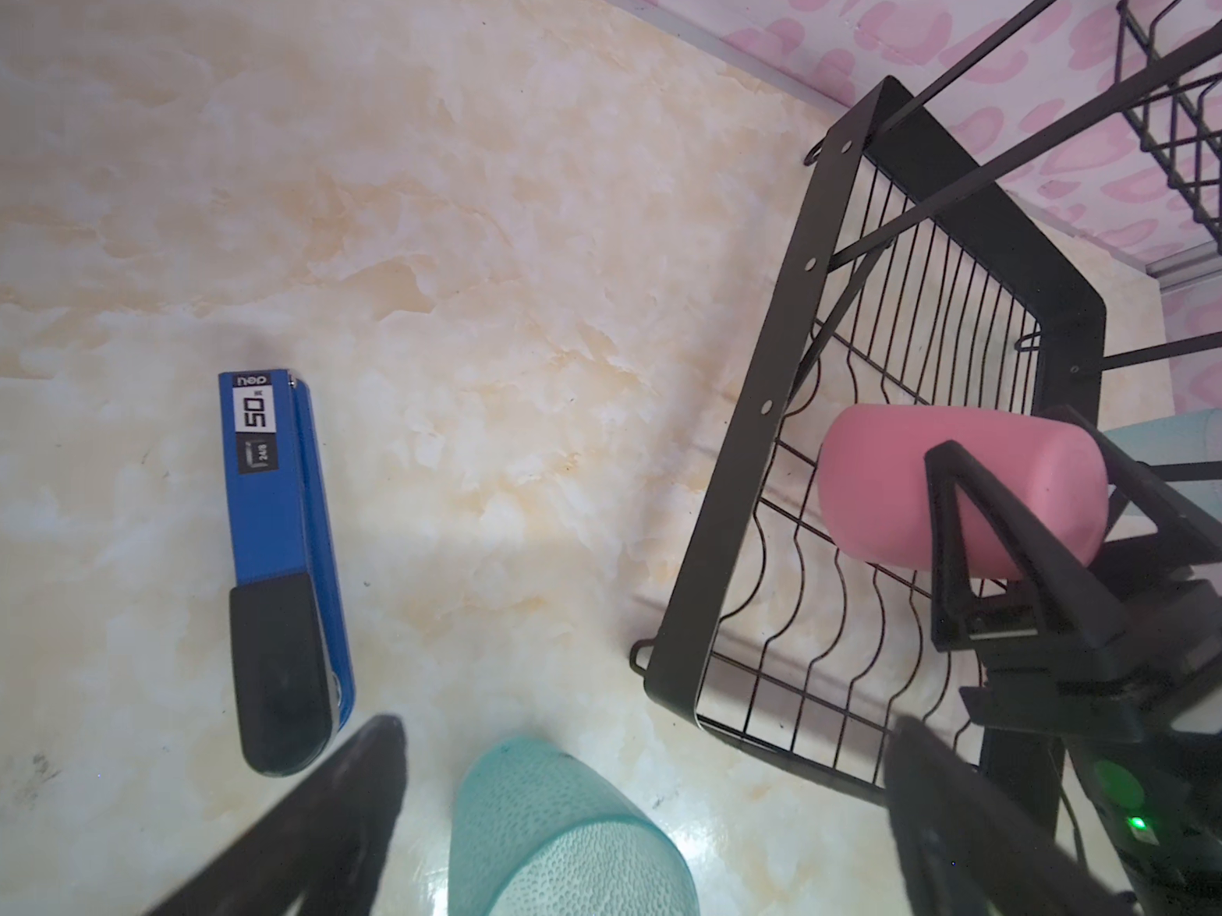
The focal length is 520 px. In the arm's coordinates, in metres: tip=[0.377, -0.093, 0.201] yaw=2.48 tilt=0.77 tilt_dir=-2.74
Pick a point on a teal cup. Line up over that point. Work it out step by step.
Teal cup: pixel (557, 849)
Spot straight below the gripper: (470, 625)
Error right in the image ≈ 0.012 m
Error up in the image ≈ -0.051 m
Image right, in the arm's axes = (cos(yaw), sin(yaw)) = (cos(2.48), sin(2.48)) = (-0.789, 0.614)
Image up, in the arm's axes = (-sin(yaw), cos(yaw)) = (-0.614, -0.789)
Move = error right × image right + error up × image up = 0.012 × (-0.789, 0.614) + (-0.051) × (-0.614, -0.789) = (0.022, 0.048) m
Goal = tip + move = (0.377, -0.093) + (0.022, 0.048) = (0.399, -0.045) m
Distance to move = √(0.022² + 0.048²) = 0.053 m
Lined up before the move (within 0.02 m)? 0.053 ≥ 0.02, so no
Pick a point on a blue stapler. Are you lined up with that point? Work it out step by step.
Blue stapler: pixel (292, 664)
Spot straight below the gripper: (470, 625)
Error right in the image ≈ -0.069 m
Error up in the image ≈ -0.002 m
Image right, in the arm's axes = (cos(yaw), sin(yaw)) = (cos(2.48), sin(2.48)) = (-0.789, 0.614)
Image up, in the arm's axes = (-sin(yaw), cos(yaw)) = (-0.614, -0.789)
Move = error right × image right + error up × image up = -0.069 × (-0.789, 0.614) + (-0.002) × (-0.614, -0.789) = (0.056, -0.041) m
Goal = tip + move = (0.377, -0.093) + (0.056, -0.041) = (0.433, -0.134) m
Distance to move = √(0.056² + (-0.041)²) = 0.069 m
Lined up (within 0.02 m)? 0.069 ≥ 0.02, so no
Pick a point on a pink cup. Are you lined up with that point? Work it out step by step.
Pink cup: pixel (1041, 456)
Spot straight below the gripper: (470, 625)
Error right in the image ≈ 0.188 m
Error up in the image ≈ 0.066 m
Image right, in the arm's axes = (cos(yaw), sin(yaw)) = (cos(2.48), sin(2.48)) = (-0.789, 0.614)
Image up, in the arm's axes = (-sin(yaw), cos(yaw)) = (-0.614, -0.789)
Move = error right × image right + error up × image up = 0.188 × (-0.789, 0.614) + 0.066 × (-0.614, -0.789) = (-0.189, 0.063) m
Goal = tip + move = (0.377, -0.093) + (-0.189, 0.063) = (0.188, -0.030) m
Distance to move = √((-0.189)² + 0.063²) = 0.199 m
Lined up (within 0.02 m)? 0.199 ≥ 0.02, so no
